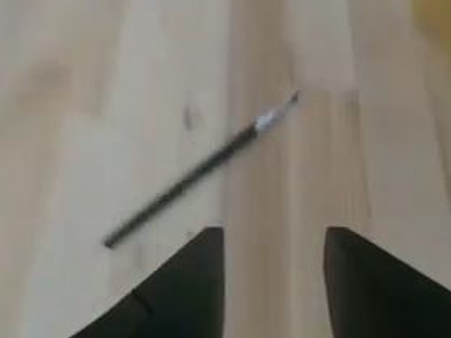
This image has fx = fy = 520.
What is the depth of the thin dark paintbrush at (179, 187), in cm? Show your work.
Real span ≈ 13.9 cm
Edge pixels: (104, 245), (296, 98)
Apparent span = √((296 − 104)² + (245 − 98)²) = 242 px
Distance = focal length × real span / apparent span = 520 × 13.9 / 242 = 29.9 cm
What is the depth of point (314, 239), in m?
0.269
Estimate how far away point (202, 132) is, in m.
0.300
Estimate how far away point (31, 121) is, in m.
0.301
